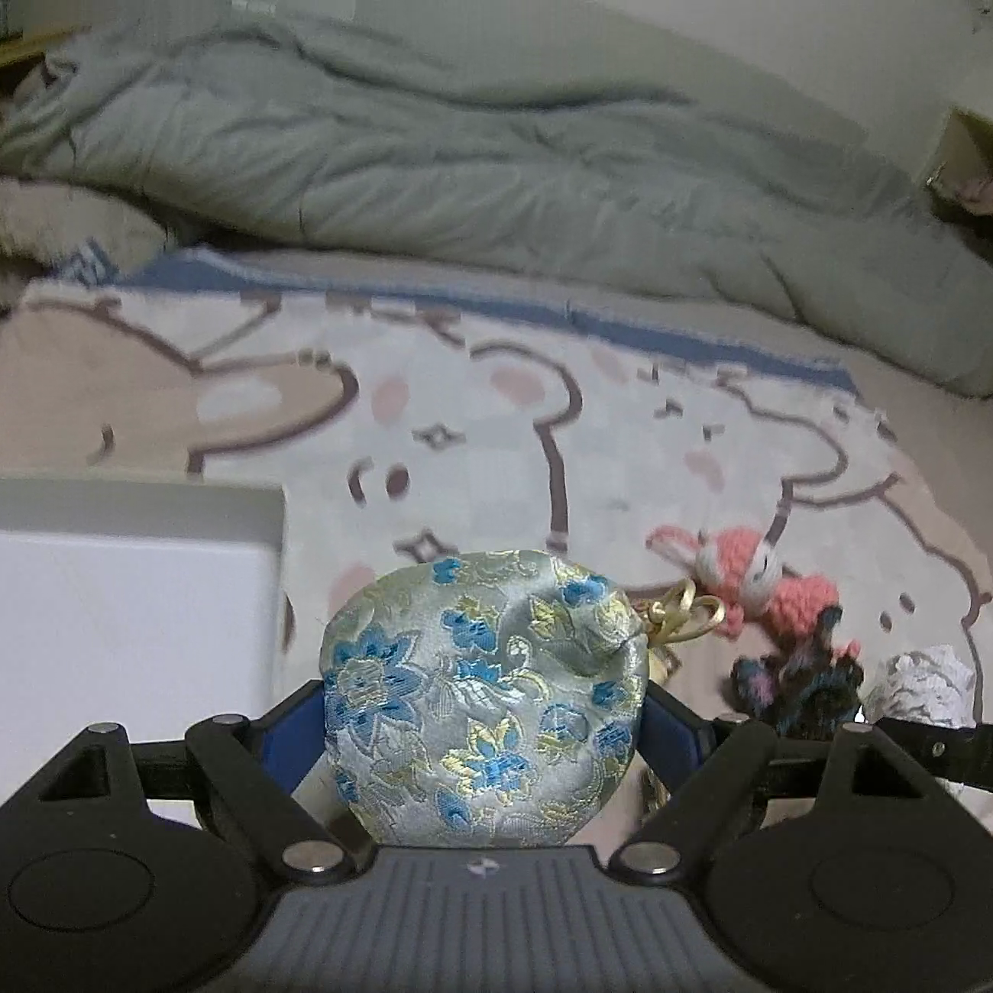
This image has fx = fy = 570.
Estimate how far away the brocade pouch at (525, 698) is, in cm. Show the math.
Real size ≈ 7.5 cm
Edge pixels: (324, 700), (644, 697)
Apparent size = √((644 - 324)² + (700 - 697)²) = 320 px
Depth = focal length × real size / apparent size = 570 × 7.5 / 320 = 13.4 cm
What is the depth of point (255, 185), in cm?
48.4
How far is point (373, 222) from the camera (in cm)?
55.6
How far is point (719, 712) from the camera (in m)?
0.306
